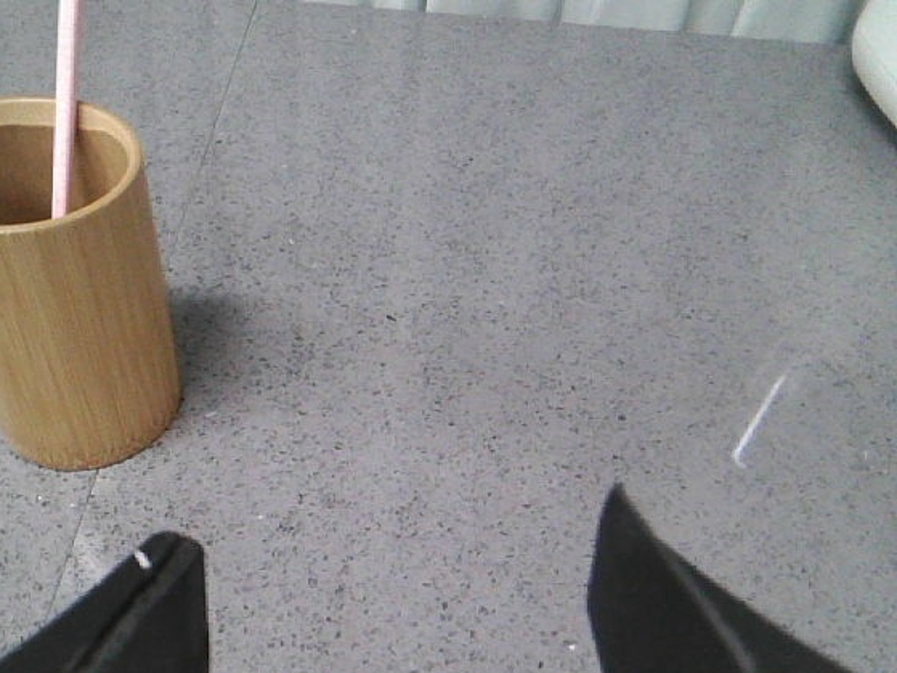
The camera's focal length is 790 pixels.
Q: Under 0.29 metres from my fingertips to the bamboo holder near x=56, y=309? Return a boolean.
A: true
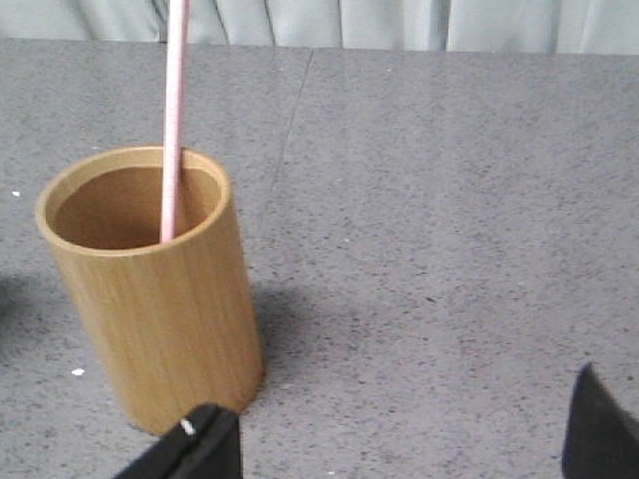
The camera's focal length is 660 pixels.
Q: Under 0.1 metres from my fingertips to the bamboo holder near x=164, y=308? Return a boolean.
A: false
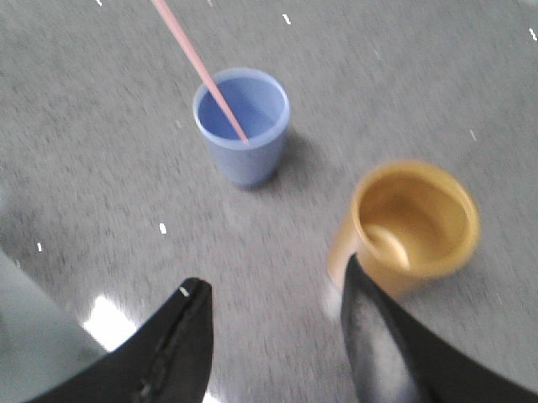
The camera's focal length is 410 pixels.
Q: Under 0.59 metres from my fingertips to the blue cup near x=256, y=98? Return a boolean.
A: true
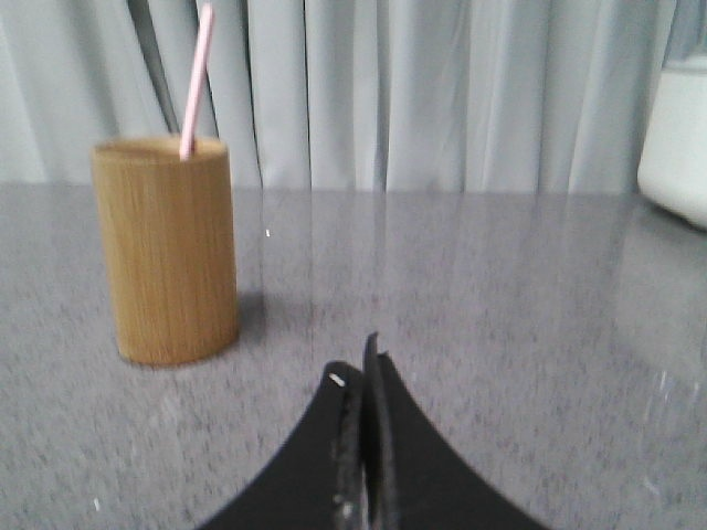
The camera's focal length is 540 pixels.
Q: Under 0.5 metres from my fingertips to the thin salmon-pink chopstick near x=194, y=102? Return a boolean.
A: true
